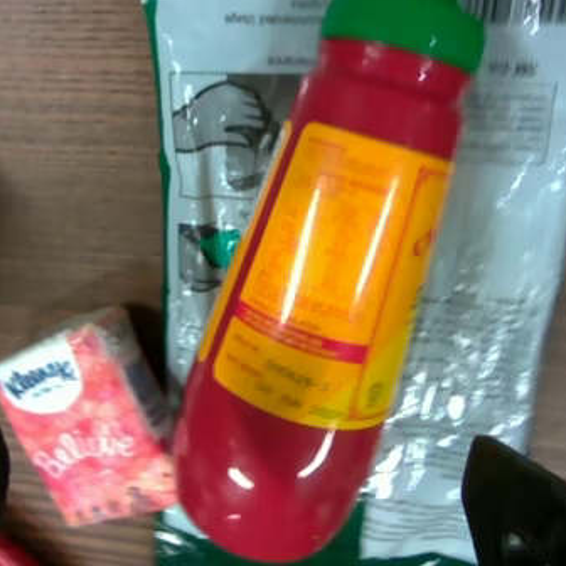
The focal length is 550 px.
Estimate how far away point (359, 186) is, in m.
0.12
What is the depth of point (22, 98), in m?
0.19
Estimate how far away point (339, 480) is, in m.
0.13
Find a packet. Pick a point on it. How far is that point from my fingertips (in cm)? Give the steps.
Where the fingertips would meet: pixel (234, 462), depth: about 9.5 cm
Packet: pixel (74, 388), depth: about 18.6 cm
Ahead = object depth - fingertip depth = 18.6 - 9.5 = 9.1 cm
Right of the fingertips: about -5.5 cm
Down from the fingertips: about 0.8 cm
Straight-line distance = sqrt(ahead^2 + right^2 + down^2) = sqrt(9.1^2 + (-5.5)^2 + 0.8^2) = 10.7 cm
